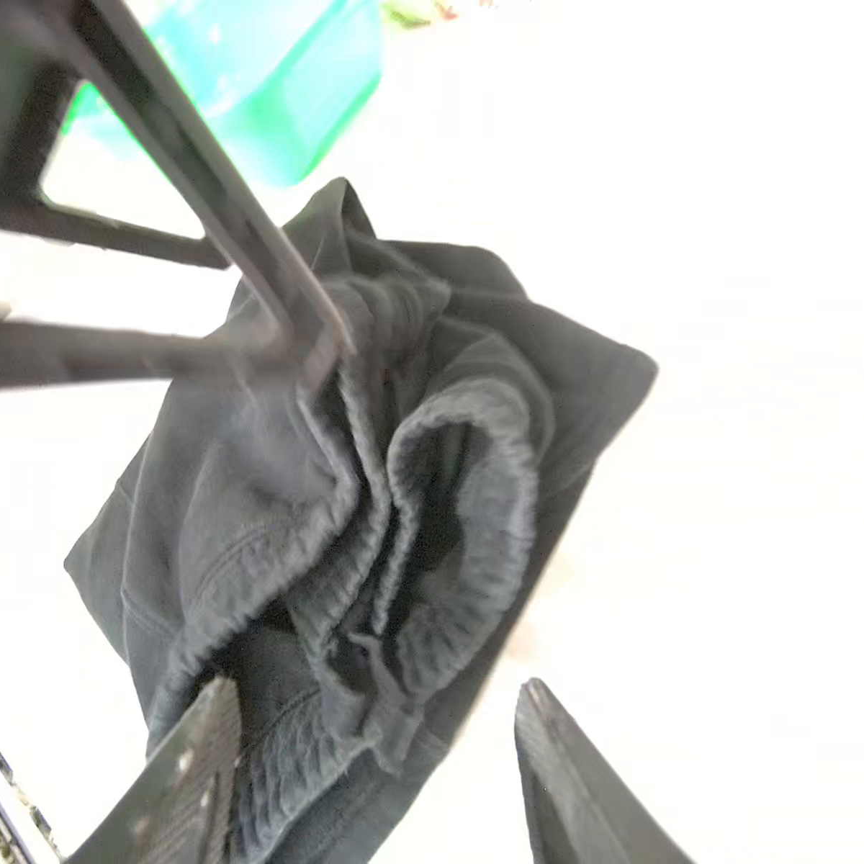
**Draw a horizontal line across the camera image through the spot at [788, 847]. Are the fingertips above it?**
Yes

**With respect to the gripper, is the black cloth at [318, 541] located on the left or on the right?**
Left

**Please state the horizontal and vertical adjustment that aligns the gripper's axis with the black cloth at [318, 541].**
0.02 meters left / 0.03 meters down

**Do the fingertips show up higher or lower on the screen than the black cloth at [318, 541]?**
Lower

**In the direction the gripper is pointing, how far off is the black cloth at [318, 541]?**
0.08 meters

